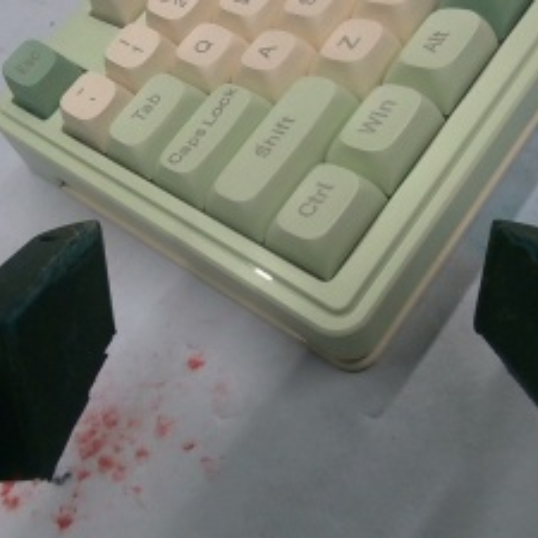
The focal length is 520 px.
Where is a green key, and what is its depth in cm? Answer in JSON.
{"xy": [41, 72], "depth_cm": 14.8}
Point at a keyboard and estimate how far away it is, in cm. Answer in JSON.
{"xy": [290, 135], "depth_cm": 11.7}
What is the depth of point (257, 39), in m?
0.13
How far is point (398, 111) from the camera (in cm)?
11.1
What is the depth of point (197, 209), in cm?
12.6
